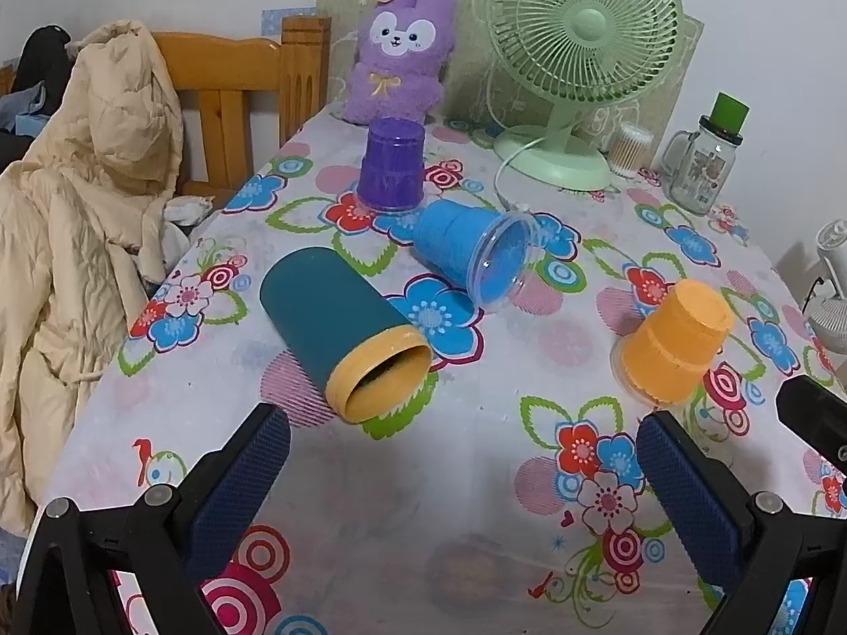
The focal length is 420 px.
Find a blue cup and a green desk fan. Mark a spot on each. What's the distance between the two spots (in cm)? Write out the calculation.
Blue cup: at (483, 250), depth ≈ 28.7 cm
Green desk fan: at (582, 11), depth ≈ 33.7 cm
Difference across the image ≈ 27.1 cm
Depth difference = 33.7 − 28.7 = 5.0 cm
Total distance = √(difference across the image² + depth difference²) = √(27.1² + 5.0²) = 27.6 cm
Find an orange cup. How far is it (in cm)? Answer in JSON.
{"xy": [665, 357], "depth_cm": 25.8}
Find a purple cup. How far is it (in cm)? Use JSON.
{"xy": [393, 167], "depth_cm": 36.6}
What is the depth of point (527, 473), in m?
0.228
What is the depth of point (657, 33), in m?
0.349
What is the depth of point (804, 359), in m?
0.356
